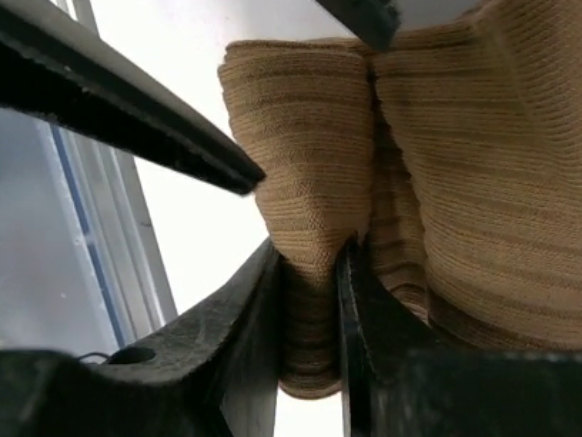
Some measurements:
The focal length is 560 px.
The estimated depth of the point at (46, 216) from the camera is 15.2 in.
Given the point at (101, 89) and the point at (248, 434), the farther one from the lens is the point at (248, 434).
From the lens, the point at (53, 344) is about 19.3 in away.
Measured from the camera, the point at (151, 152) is 3.0 in away.
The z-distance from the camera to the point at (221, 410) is 3.0 in.
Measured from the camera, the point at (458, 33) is 4.1 in away.
